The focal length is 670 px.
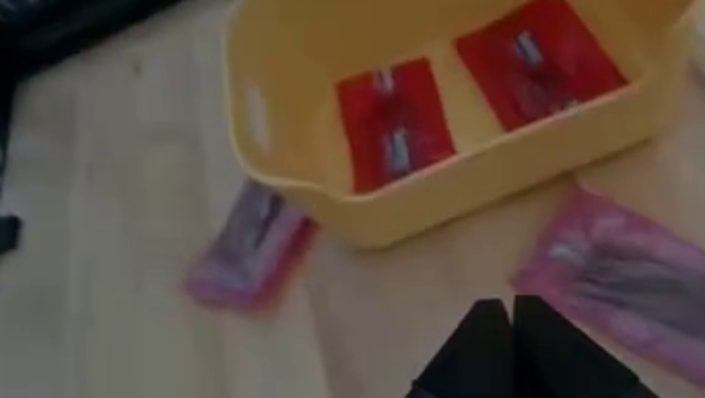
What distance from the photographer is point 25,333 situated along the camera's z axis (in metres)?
0.394

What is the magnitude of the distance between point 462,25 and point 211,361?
0.736 ft

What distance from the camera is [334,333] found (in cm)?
31.1

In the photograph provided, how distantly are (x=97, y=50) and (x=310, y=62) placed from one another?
0.243 m

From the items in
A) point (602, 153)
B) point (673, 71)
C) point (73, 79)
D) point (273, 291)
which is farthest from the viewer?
point (73, 79)

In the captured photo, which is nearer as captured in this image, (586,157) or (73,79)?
(586,157)

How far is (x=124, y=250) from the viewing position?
0.401m

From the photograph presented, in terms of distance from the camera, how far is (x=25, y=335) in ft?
1.290

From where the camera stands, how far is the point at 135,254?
396 mm

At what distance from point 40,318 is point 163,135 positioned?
0.434 ft

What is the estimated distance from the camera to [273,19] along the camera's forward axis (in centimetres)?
35.9

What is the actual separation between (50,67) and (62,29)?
0.105 feet

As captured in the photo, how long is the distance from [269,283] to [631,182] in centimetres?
18.1

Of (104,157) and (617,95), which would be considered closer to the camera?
(617,95)

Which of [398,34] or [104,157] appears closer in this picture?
[398,34]

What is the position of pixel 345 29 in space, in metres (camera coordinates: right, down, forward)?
(-0.003, -0.093, 0.375)

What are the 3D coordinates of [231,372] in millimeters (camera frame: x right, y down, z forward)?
(-55, 81, 322)

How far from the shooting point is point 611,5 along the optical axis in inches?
13.48

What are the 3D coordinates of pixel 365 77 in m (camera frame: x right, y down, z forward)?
(0.009, -0.070, 0.390)

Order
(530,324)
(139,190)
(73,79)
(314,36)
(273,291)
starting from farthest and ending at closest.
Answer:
1. (73,79)
2. (139,190)
3. (314,36)
4. (273,291)
5. (530,324)

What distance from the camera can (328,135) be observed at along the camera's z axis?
377 millimetres

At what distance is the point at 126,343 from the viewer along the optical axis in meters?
0.360

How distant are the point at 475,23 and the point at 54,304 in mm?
286
